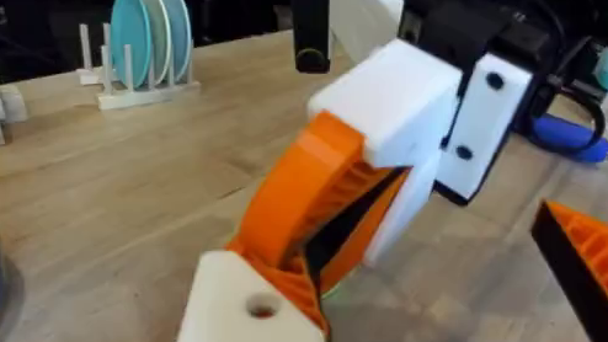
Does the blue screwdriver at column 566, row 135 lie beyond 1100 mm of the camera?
no

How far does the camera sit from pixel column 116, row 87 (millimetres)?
570 mm

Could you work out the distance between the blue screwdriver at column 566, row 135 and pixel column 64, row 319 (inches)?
24.7 in

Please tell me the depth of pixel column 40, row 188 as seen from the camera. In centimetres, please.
41.5 cm

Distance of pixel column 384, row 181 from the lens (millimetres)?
178 mm

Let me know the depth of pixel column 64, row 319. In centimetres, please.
31.1 cm

